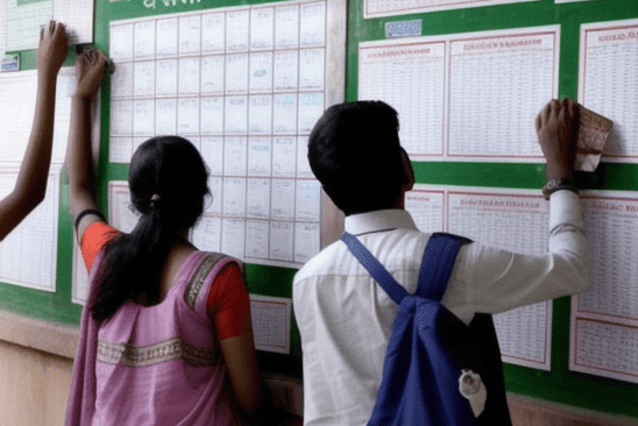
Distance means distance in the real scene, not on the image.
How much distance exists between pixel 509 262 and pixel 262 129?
955 mm

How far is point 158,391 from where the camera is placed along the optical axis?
5.16ft

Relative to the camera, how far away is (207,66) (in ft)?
6.82

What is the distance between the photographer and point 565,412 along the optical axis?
1536 millimetres

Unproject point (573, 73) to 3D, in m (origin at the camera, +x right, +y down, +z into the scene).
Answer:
(0.53, -0.29, 1.52)

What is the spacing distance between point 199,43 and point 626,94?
117cm

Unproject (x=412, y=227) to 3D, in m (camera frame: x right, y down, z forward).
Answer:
(0.16, 0.03, 1.29)

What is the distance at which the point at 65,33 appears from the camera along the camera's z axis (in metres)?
2.37

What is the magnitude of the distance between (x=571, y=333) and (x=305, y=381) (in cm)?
59

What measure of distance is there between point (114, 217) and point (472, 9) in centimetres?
128

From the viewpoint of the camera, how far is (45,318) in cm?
250

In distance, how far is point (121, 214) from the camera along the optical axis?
228cm

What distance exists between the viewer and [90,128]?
2319 millimetres

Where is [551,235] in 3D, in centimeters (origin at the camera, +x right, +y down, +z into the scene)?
(43, 4, 136)

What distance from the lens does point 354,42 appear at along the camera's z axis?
5.96ft

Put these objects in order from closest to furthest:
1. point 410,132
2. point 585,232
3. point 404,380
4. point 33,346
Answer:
1. point 404,380
2. point 585,232
3. point 410,132
4. point 33,346

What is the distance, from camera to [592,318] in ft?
4.98

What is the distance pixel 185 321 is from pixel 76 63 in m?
1.19

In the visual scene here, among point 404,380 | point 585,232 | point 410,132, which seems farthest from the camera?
point 410,132

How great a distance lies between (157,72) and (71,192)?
453 millimetres

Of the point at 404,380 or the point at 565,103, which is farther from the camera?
the point at 565,103

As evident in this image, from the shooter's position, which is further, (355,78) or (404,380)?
(355,78)

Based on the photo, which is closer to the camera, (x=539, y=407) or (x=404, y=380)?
(x=404, y=380)
